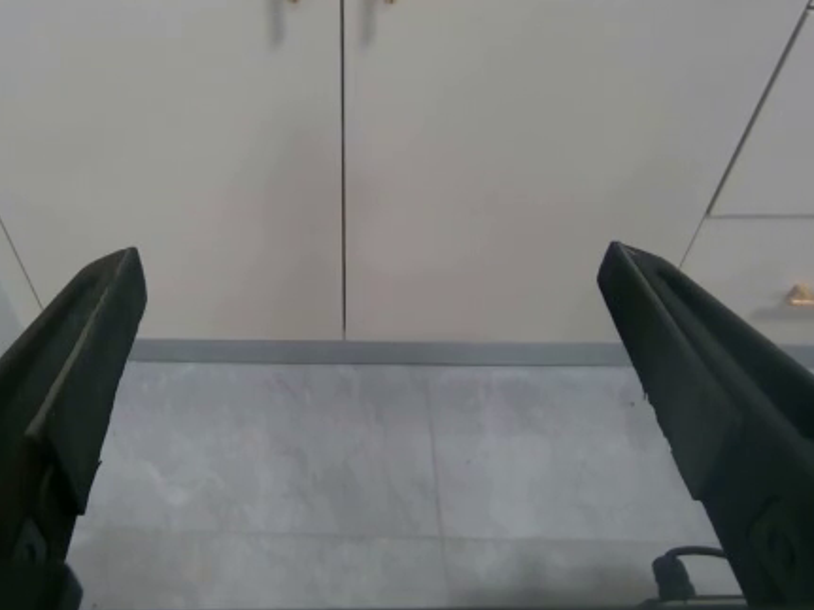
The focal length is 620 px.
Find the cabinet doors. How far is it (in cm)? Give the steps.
Location: (522, 136)
Edges: (346, 144), (735, 144)
Apparent size = 735 − 346 = 389 px
True size ≈ 42.5 cm
Distance = focal length × true size / apparent size = 620 × 42.5 / 389 = 67.7 cm
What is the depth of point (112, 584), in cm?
77.5
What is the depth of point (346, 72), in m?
0.616
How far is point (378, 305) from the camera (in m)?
0.855
